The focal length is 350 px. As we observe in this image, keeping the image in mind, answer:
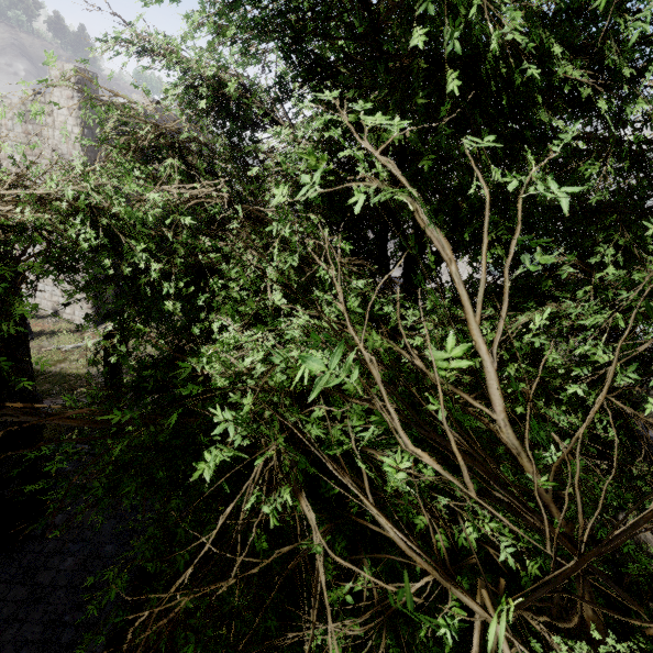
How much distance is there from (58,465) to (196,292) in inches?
91.9

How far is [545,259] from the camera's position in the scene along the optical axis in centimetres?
111

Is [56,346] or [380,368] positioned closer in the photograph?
[380,368]

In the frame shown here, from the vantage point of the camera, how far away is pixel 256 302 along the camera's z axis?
3.39 m

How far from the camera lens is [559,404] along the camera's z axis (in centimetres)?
321

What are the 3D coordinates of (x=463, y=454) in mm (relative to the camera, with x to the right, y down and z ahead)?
(406, 381, 1033)

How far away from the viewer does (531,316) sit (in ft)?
10.3

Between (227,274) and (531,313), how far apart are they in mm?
2894

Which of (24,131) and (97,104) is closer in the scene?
(97,104)

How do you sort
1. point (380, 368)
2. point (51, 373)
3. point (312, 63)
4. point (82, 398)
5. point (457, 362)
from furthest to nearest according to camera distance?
point (51, 373) > point (82, 398) > point (312, 63) > point (380, 368) > point (457, 362)

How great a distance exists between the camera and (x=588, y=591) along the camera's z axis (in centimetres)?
117

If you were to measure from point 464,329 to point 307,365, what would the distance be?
2.92m

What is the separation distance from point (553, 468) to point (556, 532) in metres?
0.22

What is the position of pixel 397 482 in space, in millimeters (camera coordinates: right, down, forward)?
(262, 575, 1282)

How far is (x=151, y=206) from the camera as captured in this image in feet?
11.6

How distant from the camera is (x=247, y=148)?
5380 mm

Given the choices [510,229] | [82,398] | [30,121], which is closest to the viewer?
[510,229]

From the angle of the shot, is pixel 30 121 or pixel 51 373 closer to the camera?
pixel 51 373

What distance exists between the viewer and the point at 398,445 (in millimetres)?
1358

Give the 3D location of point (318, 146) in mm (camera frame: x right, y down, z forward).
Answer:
(-106, -2398, 4773)

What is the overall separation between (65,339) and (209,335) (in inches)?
723

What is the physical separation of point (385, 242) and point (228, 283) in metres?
2.85

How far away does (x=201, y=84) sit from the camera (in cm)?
505
